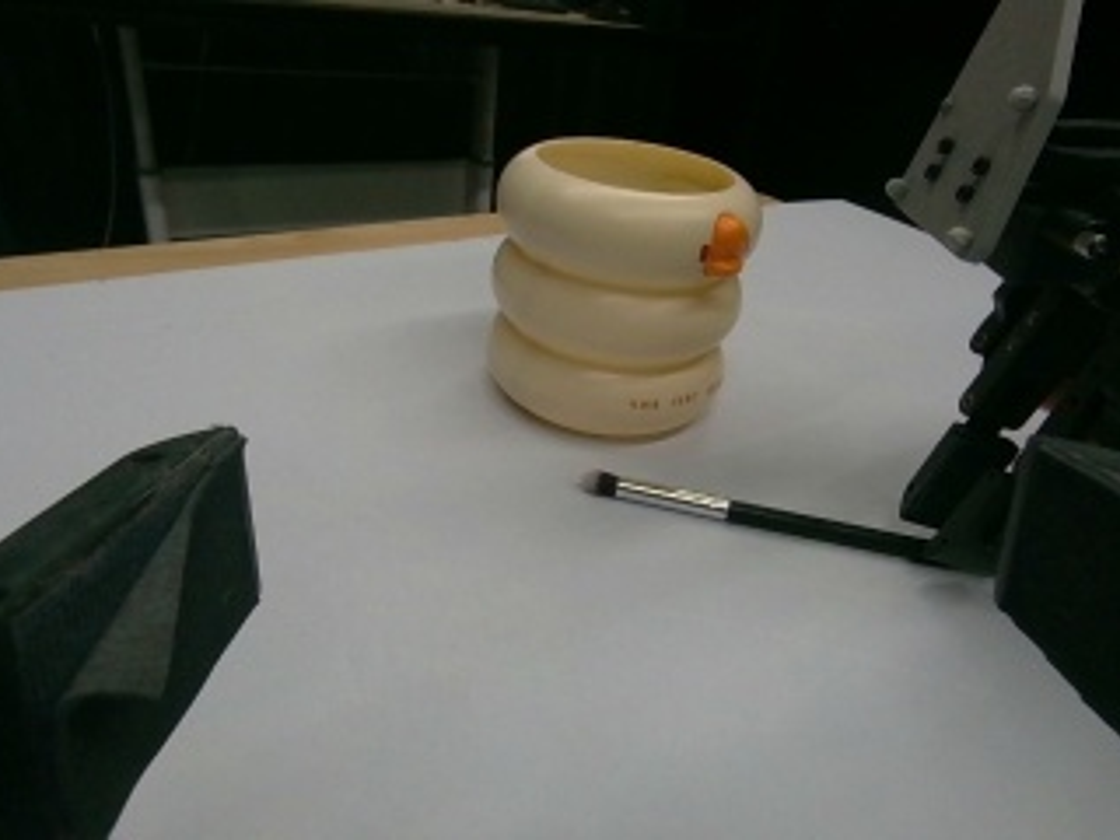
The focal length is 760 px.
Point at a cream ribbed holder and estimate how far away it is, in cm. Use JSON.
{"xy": [628, 215], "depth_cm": 25.9}
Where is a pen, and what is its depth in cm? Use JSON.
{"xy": [680, 498], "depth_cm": 27.7}
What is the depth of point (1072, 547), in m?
0.080
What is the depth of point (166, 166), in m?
1.561
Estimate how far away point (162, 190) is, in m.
1.571
